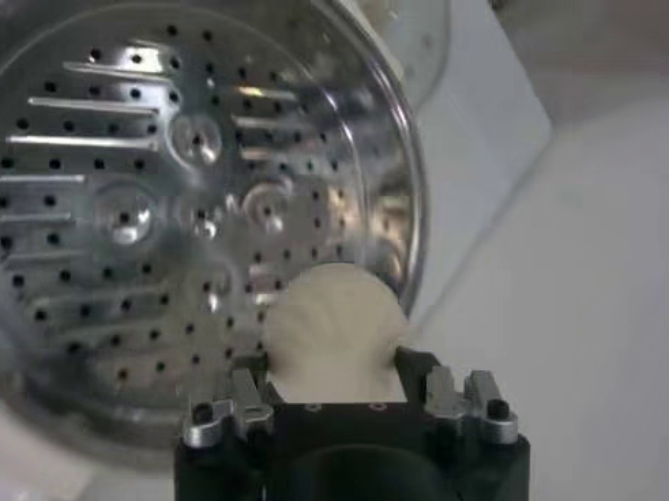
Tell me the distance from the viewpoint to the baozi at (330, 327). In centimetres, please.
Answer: Around 22.2 centimetres.
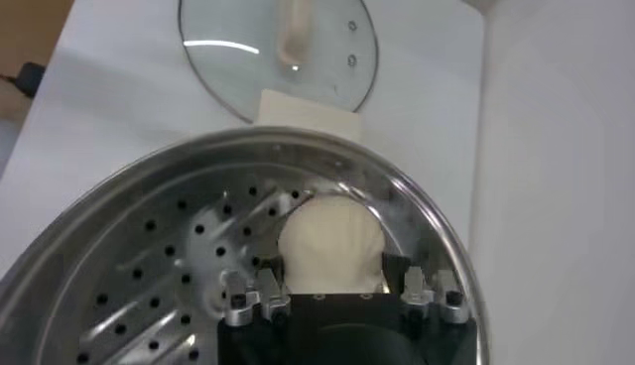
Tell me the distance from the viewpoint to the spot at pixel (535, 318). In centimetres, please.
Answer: Around 41.1 centimetres.
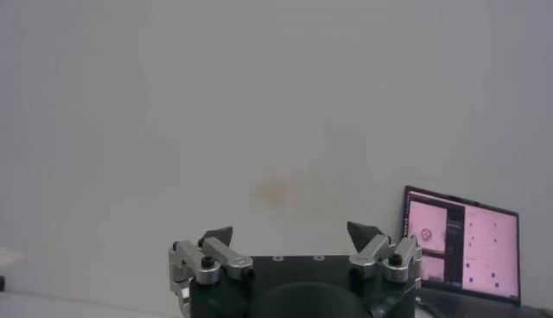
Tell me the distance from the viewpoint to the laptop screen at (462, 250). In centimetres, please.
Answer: Around 73.1 centimetres.
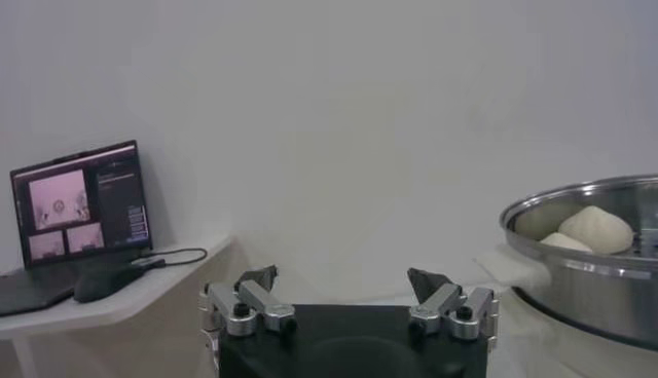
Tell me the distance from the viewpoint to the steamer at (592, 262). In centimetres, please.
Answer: Around 26.9 centimetres.
